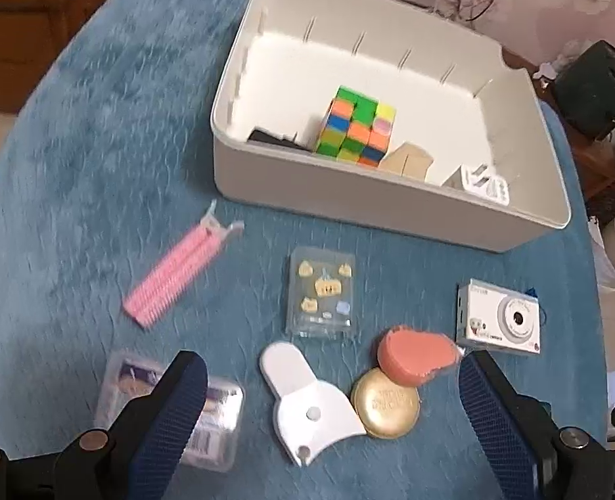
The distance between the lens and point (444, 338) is 303 mm.
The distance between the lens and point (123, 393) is 212 mm.
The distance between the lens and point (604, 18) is 936 mm.
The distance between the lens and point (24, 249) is 254 mm.
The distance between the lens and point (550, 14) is 1001 mm.
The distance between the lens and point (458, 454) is 282 mm.
